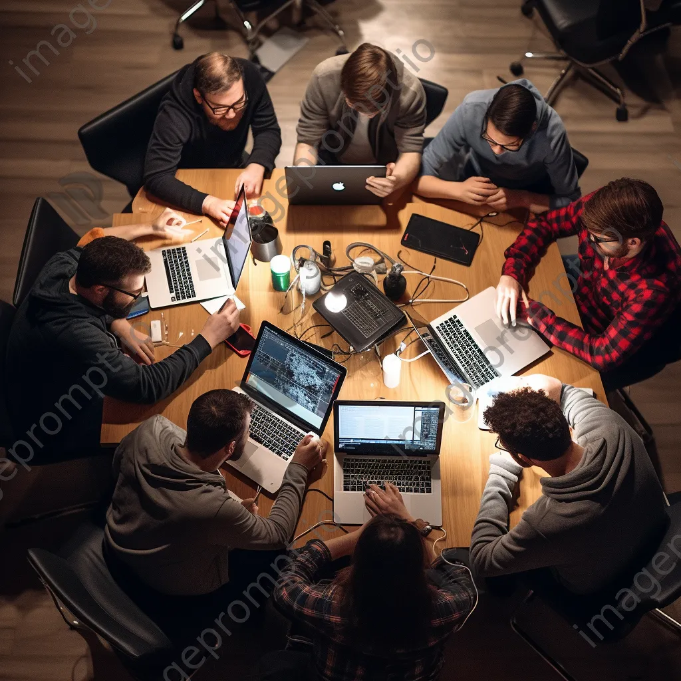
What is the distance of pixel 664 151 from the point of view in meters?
3.94

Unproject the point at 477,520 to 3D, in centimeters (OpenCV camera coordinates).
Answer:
(47, 62, 207)

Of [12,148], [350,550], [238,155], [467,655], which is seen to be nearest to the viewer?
[350,550]

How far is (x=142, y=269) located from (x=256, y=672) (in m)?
1.49

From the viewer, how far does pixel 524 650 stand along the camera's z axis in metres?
2.63

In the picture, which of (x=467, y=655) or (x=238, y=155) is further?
(x=238, y=155)

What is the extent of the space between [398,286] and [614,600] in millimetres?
1366

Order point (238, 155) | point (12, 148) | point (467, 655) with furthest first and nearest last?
point (12, 148) → point (238, 155) → point (467, 655)

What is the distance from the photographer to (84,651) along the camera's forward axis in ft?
8.55

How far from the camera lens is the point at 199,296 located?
2506 mm

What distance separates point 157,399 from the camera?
2271 mm

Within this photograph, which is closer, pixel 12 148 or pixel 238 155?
pixel 238 155

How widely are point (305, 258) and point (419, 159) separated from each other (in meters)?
0.75

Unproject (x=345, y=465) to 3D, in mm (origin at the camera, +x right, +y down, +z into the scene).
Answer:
(18, 456, 2188)

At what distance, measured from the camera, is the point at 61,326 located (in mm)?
2258

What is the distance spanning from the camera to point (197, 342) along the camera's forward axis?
7.66ft

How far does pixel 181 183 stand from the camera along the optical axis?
2693 mm

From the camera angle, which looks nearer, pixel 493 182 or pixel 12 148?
pixel 493 182

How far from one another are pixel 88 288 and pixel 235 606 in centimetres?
131

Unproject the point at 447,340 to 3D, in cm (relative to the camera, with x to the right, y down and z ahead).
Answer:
(43, 0, 239)

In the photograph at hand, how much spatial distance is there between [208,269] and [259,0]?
2154mm

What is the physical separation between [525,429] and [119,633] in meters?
1.42

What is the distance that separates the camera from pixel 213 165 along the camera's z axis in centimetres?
306
